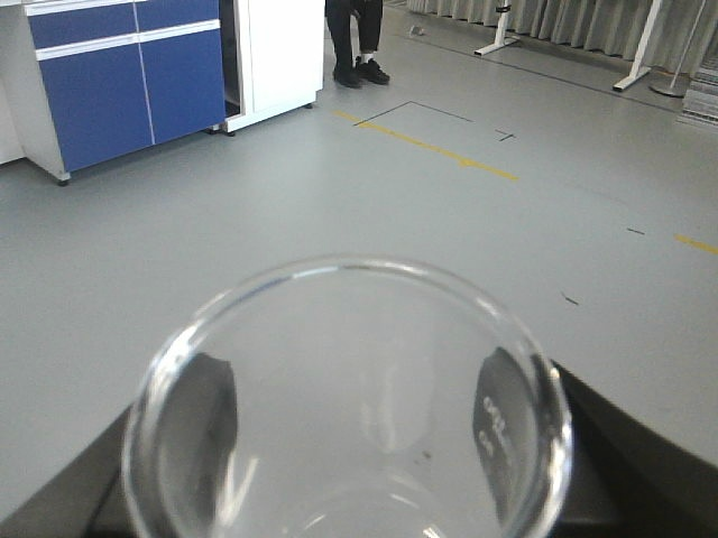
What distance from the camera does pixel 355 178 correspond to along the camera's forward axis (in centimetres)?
244.4

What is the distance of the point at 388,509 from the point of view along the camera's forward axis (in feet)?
0.40

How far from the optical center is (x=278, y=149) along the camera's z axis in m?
2.63

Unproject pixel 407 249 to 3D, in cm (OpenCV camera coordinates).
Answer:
(18.3, -0.7, 202.5)

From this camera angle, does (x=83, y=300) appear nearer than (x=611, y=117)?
Yes

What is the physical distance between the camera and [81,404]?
137.0cm

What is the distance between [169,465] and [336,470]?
0.140ft

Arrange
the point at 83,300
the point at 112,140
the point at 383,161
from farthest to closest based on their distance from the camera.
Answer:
the point at 383,161 > the point at 112,140 > the point at 83,300

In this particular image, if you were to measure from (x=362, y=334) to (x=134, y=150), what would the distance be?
2.43m

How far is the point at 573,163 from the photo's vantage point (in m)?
2.73

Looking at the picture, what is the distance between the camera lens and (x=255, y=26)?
2526mm

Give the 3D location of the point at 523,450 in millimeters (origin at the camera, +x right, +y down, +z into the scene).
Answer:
(29, 35, 97)

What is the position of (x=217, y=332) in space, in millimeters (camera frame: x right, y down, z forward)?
(-27, 16, 108)

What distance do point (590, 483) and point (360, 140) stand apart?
275.7cm

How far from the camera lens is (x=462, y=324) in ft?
0.36

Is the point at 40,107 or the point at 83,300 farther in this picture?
the point at 40,107

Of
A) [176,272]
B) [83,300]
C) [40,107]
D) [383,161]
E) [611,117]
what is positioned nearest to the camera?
[83,300]

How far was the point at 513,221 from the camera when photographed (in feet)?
7.34

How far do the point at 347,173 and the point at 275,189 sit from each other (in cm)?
35.3

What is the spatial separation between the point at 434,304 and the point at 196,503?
56 millimetres

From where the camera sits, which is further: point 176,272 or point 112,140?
point 112,140

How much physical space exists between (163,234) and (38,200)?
54.6 cm

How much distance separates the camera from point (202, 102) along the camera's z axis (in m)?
2.49
